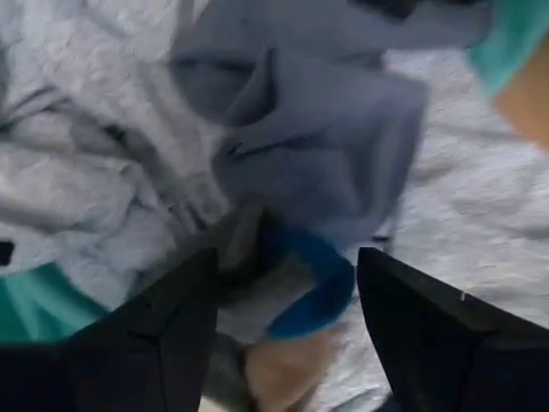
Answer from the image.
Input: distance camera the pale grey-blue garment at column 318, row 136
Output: 13.2 centimeters.
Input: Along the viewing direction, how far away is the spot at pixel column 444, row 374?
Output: 6.7 centimeters.
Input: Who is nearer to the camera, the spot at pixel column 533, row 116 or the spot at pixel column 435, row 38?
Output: The spot at pixel column 435, row 38.
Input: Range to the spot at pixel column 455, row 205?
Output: 16.6 centimeters.
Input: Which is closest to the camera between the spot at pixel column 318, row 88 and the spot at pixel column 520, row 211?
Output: The spot at pixel column 318, row 88.
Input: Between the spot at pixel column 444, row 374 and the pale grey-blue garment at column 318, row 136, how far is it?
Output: 8.6 centimeters.
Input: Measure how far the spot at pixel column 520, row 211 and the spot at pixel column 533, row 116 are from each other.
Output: 4.7 centimeters.
